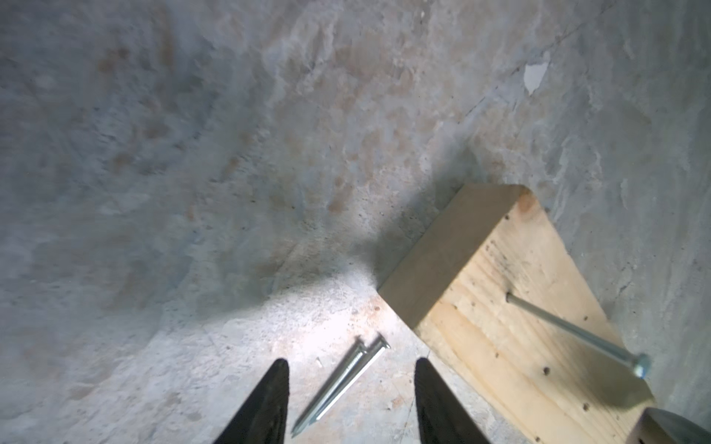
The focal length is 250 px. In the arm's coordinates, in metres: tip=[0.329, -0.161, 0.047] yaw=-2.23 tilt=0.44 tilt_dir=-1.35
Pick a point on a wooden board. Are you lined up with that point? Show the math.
Wooden board: pixel (490, 248)
Where the gripper would land: (330, 317)
Offset right in the picture ≈ 0.061 m
Offset up in the picture ≈ 0.039 m
Picture right, in the arm's axes = (cos(yaw), sin(yaw)) = (cos(-2.23), sin(-2.23)) = (-0.612, -0.790)
Picture up, in the arm's axes = (-sin(yaw), cos(yaw)) = (0.790, -0.612)
Move = offset right × picture right + offset up × picture up = 0.061 × (-0.612, -0.790) + 0.039 × (0.790, -0.612) = (-0.007, -0.072) m
Goal = tip + move = (0.329, -0.161) + (-0.007, -0.072) = (0.322, -0.233) m
Distance to move = √((-0.007)² + (-0.072)²) = 0.072 m
Lined up (within 0.02 m)? 0.072 ≥ 0.02, so no
